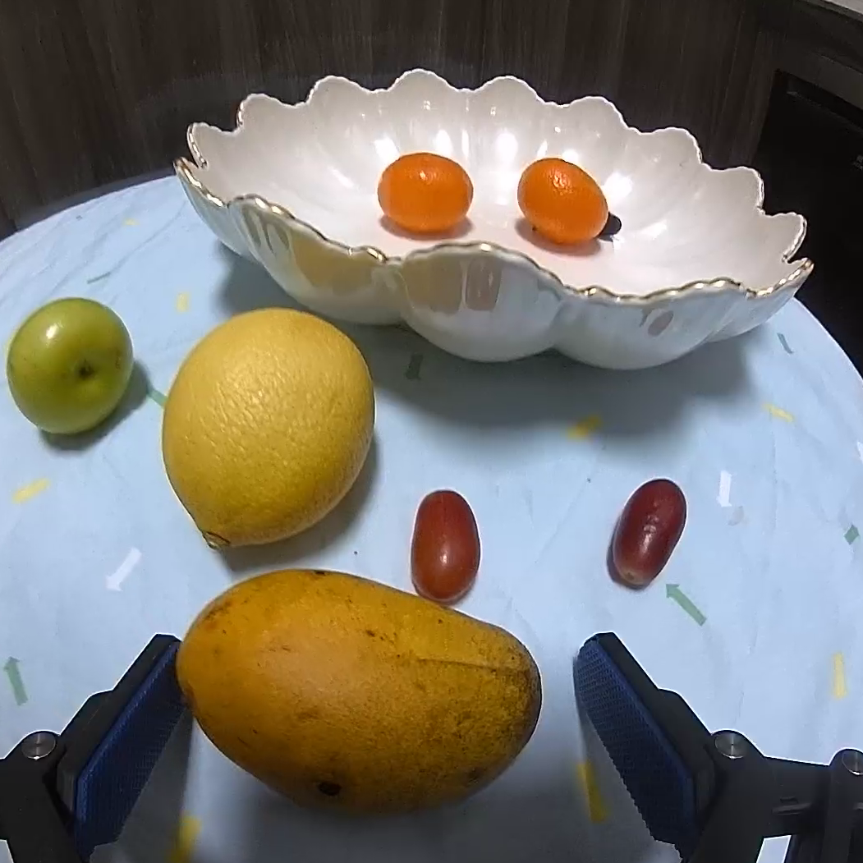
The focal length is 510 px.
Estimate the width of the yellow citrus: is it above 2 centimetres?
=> yep
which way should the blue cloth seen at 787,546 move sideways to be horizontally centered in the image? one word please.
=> left
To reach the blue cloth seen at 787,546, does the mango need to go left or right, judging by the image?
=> right
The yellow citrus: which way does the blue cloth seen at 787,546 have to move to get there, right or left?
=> left
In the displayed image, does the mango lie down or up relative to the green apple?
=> down
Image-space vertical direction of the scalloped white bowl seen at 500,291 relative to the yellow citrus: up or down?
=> up
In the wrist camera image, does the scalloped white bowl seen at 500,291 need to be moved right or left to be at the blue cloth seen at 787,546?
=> right
